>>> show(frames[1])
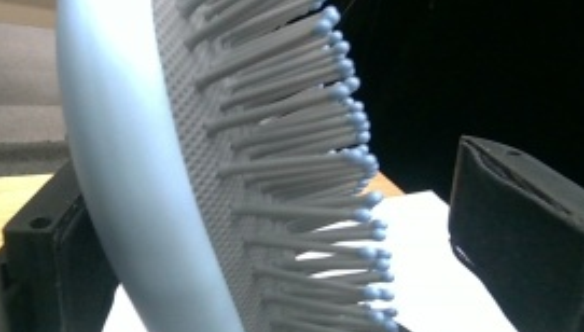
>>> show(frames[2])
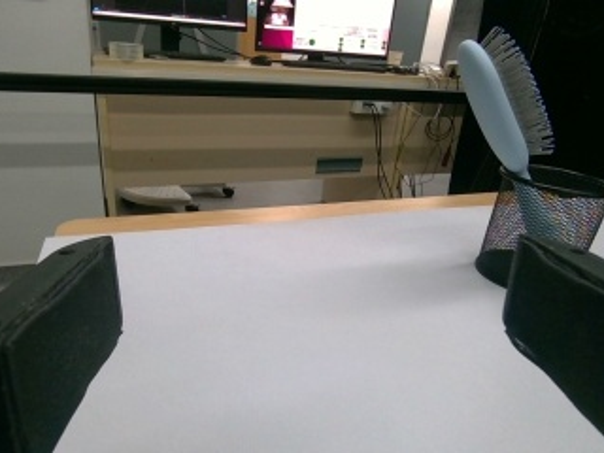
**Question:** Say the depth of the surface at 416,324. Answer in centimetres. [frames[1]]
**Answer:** 34.4

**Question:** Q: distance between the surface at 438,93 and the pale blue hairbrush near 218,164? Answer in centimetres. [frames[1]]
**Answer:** 137.2

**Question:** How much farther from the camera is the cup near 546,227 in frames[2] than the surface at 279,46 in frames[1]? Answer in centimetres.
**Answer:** 29.3

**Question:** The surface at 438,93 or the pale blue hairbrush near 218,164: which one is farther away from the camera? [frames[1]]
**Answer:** surface at 438,93

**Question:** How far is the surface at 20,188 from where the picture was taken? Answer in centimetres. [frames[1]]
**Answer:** 30.8

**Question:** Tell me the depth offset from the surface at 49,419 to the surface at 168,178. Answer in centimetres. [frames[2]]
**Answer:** 138.7

